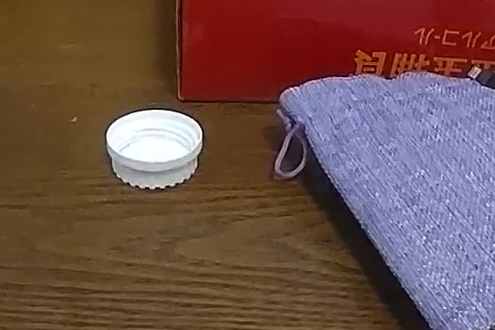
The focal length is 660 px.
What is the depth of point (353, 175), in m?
0.25
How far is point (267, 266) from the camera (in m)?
0.24
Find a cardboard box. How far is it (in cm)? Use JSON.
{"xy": [290, 30], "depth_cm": 31.2}
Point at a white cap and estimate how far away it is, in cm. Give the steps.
Pixel: (153, 148)
Edges: (107, 149), (201, 149)
Size in pixels = 201 − 107 = 94 px
Real size ≈ 3.9 cm
Depth = focal length × real size / size in pixels = 660 × 3.9 / 94 = 27.4 cm
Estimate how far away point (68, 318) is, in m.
0.22
